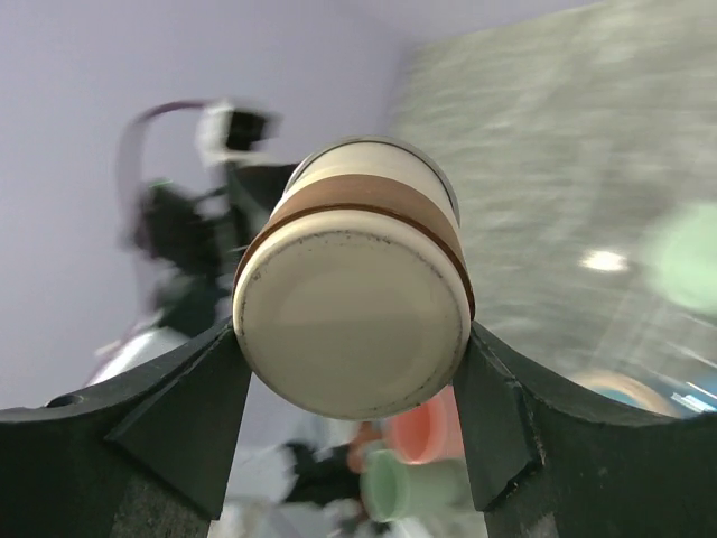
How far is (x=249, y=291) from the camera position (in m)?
0.118

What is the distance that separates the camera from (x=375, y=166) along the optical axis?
0.146 metres

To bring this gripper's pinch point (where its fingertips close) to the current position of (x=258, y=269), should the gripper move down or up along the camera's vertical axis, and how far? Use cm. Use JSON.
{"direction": "up", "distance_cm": 1.8}

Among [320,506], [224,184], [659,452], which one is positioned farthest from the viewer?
[320,506]

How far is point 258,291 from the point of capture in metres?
0.118

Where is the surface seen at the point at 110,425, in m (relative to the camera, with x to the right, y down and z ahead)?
(-0.039, 0.024, 0.067)

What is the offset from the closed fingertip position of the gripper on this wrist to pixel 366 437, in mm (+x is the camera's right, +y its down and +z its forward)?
(5, 226, 478)

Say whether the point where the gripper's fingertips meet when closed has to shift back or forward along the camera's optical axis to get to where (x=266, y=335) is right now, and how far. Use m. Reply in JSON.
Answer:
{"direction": "back", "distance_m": 0.026}

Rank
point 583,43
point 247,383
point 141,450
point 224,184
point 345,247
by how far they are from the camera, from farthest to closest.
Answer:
point 583,43 > point 224,184 > point 247,383 > point 345,247 > point 141,450

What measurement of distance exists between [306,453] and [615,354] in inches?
18.40

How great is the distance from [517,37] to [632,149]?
27.1cm

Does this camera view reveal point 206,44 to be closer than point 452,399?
No

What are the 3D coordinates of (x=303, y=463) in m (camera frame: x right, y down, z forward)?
(-0.095, 0.294, 0.655)

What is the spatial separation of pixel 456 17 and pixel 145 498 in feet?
2.578

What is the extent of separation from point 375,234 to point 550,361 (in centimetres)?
44.0

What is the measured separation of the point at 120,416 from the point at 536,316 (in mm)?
500

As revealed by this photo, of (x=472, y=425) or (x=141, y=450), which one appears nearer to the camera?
(x=141, y=450)

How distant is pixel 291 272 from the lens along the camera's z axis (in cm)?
11.5

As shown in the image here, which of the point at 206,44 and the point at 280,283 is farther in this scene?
the point at 206,44

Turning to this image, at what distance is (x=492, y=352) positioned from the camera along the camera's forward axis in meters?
0.105

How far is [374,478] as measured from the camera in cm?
55.1

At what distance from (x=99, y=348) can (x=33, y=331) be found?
0.099 metres

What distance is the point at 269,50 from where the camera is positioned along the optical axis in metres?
0.765

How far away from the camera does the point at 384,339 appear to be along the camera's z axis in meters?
0.121

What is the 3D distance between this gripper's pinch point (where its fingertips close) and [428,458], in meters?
0.350

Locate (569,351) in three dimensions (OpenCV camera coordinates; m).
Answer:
(0.217, 0.090, 0.468)

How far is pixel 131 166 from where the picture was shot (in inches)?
27.91
